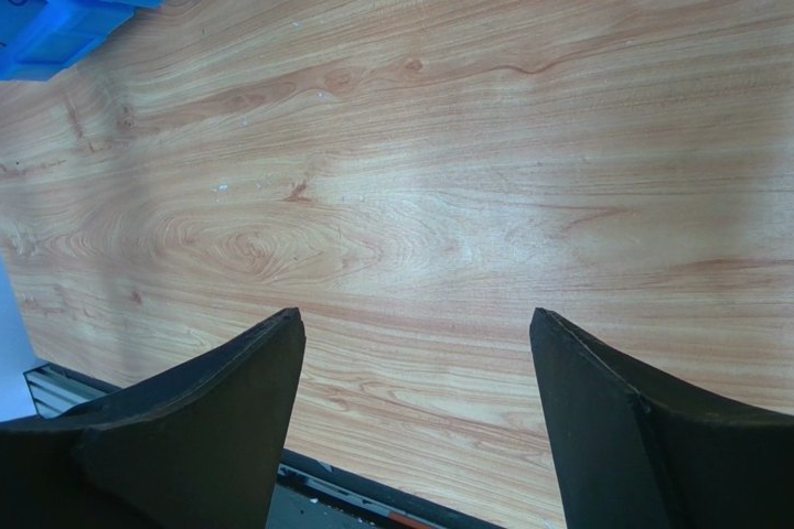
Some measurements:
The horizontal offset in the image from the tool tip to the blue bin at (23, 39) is 10.6 in to the left.
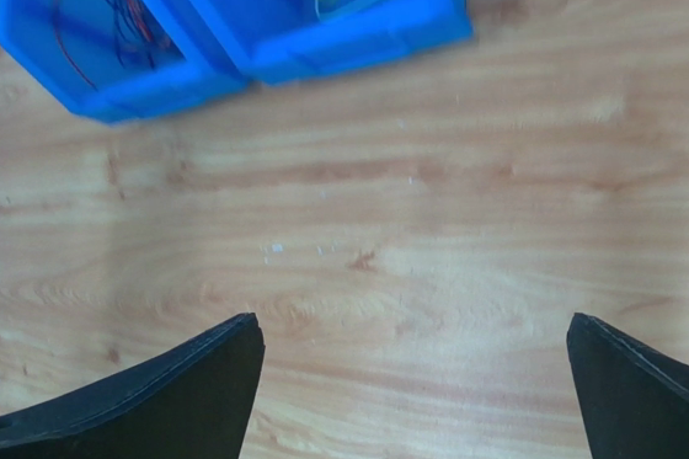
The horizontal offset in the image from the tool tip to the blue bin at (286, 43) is 3.2 in to the left.
